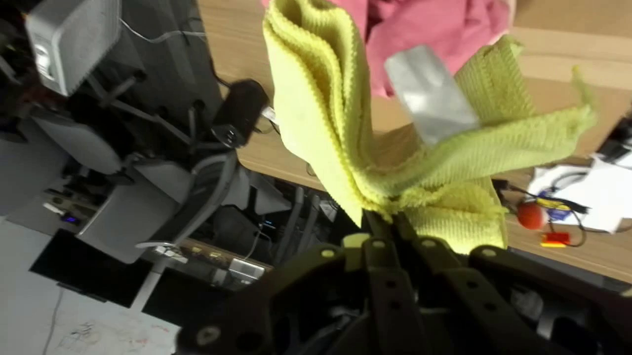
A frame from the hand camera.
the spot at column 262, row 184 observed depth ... 2.02 meters
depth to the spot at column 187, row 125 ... 2.79 meters
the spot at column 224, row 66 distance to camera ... 1.04 meters
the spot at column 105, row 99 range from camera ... 2.49 meters
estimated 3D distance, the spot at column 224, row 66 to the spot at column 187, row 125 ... 1.89 meters
